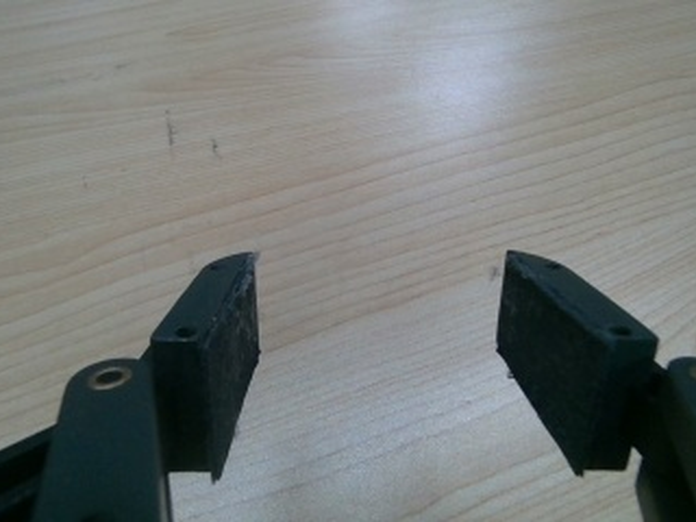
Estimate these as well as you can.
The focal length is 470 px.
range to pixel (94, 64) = 27.7 centimetres
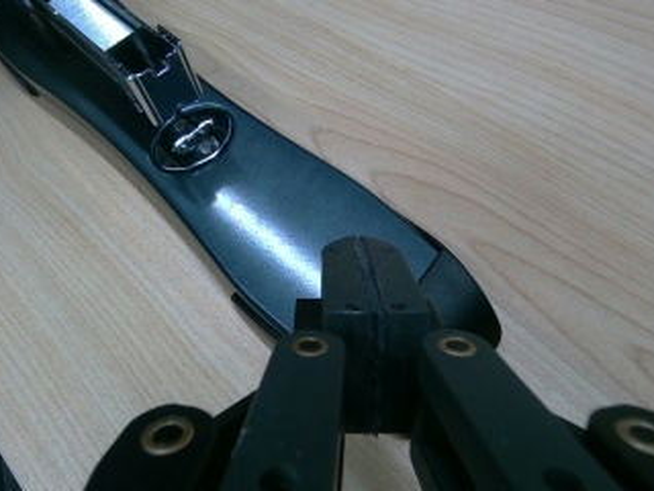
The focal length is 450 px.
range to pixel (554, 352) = 11.9 centimetres
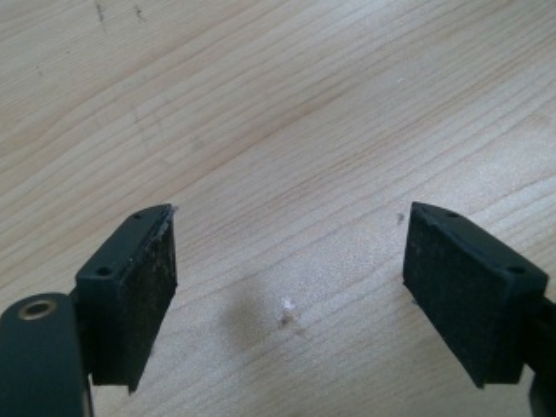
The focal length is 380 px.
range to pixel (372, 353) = 11.6 centimetres
